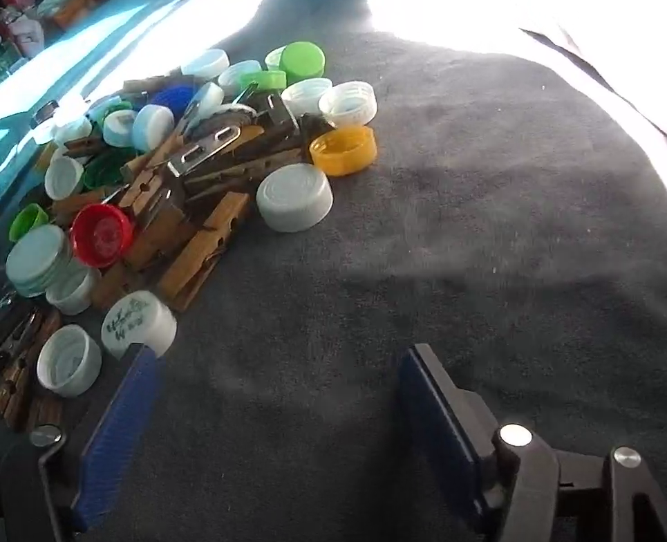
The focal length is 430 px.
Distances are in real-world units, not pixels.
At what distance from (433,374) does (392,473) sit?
0.031 meters

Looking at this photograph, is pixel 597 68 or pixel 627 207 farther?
pixel 597 68

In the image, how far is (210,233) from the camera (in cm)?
17.1

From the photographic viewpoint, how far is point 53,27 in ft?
4.130

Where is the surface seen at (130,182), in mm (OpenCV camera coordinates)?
(-107, -46, 203)

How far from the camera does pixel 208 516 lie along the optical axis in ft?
0.352

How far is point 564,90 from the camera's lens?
7.22 inches

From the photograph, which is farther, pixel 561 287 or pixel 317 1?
pixel 317 1

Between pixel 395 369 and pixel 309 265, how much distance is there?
0.182 ft

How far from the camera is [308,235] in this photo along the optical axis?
6.72 inches

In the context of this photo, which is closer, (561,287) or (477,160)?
(561,287)

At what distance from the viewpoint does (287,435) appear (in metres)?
0.120

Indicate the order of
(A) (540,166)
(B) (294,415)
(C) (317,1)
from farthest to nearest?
(C) (317,1) > (A) (540,166) > (B) (294,415)

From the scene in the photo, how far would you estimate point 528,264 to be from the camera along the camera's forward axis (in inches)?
5.28

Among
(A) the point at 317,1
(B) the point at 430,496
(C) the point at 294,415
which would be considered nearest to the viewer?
(B) the point at 430,496

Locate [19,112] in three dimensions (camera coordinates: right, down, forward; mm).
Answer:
(-453, -228, 464)

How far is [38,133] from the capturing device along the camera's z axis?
32.5 cm

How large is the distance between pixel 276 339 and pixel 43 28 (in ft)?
6.119

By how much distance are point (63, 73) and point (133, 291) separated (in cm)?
56.3

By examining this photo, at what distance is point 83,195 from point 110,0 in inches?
43.36

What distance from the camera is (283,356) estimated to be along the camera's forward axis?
13.9cm

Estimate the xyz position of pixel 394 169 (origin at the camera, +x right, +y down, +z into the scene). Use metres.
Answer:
(0.027, -0.044, 0.183)

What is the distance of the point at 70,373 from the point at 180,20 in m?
0.500
